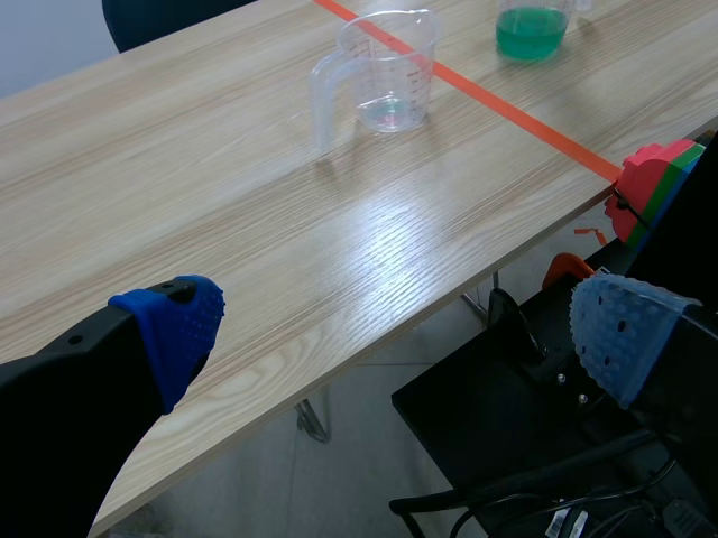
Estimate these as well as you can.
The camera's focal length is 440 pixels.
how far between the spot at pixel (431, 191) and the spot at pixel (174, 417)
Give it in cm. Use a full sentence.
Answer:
The direct distance between the spot at pixel (431, 191) and the spot at pixel (174, 417) works out to 27.3 cm.
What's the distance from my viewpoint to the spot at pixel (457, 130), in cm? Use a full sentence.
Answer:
The range from the camera to the spot at pixel (457, 130) is 43.8 cm.
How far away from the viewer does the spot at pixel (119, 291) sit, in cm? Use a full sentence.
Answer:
The spot at pixel (119, 291) has a depth from the camera of 36.3 cm.
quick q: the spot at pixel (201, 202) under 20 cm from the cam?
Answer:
No.
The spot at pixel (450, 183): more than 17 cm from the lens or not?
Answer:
Yes.
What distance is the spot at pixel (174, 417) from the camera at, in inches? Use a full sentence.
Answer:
From the viewpoint of this photo, the spot at pixel (174, 417) is 11.6 in away.
